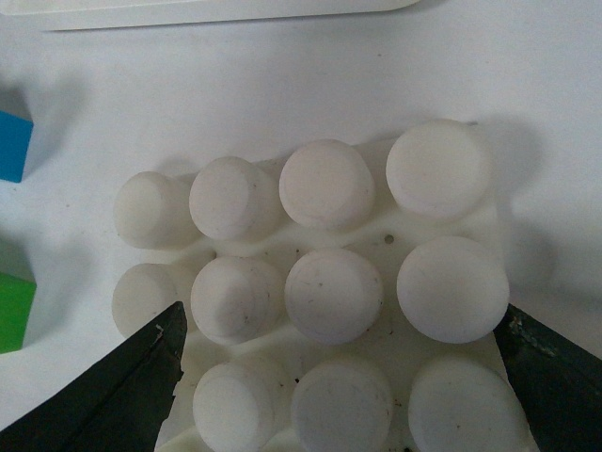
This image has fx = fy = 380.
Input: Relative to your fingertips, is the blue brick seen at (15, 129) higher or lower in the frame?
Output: Higher.
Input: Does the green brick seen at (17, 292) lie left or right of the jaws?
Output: Left.
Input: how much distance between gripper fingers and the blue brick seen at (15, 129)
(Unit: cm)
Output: About 18.2 cm.
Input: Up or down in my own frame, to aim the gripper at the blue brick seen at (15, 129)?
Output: Up.
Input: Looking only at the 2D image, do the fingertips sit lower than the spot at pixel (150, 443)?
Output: No.
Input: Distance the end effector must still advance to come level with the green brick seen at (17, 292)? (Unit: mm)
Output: About 55 mm.
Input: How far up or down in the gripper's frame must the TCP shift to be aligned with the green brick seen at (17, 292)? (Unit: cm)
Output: Down: 3.9 cm.
